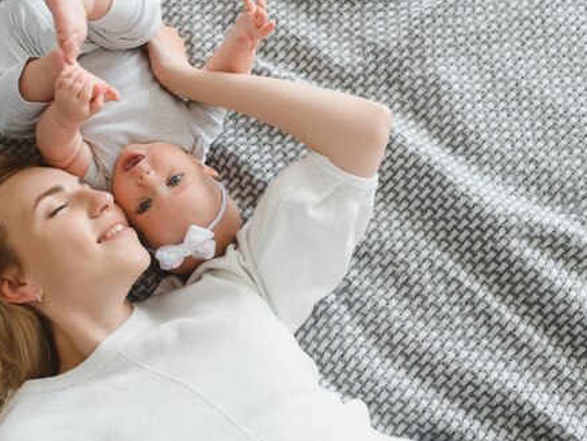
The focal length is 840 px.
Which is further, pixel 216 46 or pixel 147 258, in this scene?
pixel 216 46

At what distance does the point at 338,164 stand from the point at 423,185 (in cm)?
22

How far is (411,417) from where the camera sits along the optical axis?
1.24m

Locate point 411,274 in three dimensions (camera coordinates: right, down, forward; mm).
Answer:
(179, 83, 1295)

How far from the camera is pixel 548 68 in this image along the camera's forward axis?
4.56 feet

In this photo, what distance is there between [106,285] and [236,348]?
0.19m

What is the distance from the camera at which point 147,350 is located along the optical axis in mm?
1125

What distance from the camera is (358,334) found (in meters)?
1.27

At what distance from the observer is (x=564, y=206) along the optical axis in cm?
133

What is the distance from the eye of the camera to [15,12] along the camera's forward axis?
3.88 feet

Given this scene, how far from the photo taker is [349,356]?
1258 mm

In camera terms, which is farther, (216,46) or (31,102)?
(216,46)

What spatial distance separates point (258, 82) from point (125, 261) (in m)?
0.32

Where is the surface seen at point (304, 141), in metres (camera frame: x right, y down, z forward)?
(0.01, -0.11, 1.17)

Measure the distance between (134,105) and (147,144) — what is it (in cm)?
8

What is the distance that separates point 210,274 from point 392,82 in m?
0.44

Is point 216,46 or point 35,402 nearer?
point 35,402

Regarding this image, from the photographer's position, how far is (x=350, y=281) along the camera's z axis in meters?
1.29

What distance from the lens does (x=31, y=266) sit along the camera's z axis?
1.10 metres

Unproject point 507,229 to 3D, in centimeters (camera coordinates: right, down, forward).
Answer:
(32, 1, 130)

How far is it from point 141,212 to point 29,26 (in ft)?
1.02
